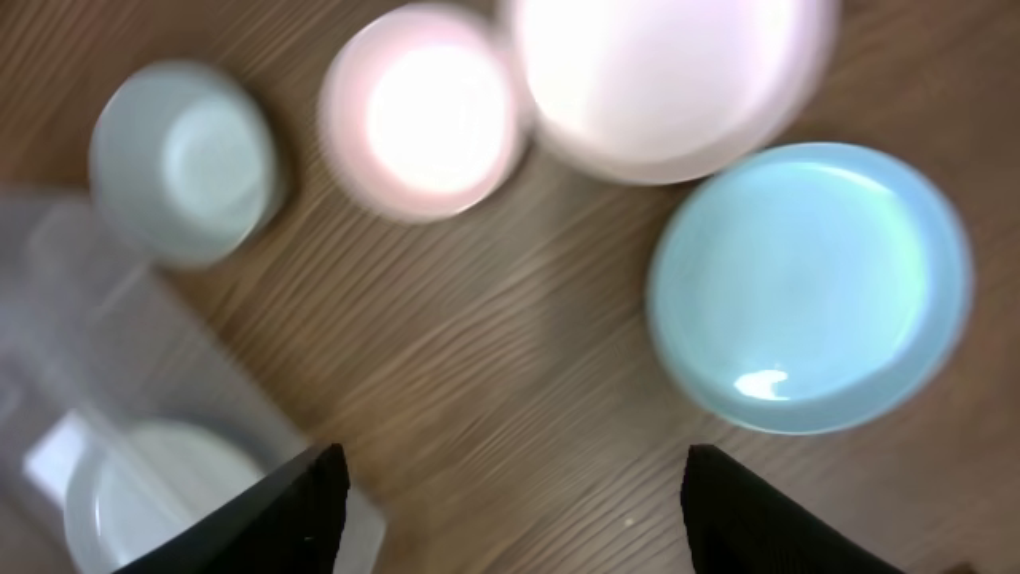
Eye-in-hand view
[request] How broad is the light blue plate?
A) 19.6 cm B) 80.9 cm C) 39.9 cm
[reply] A
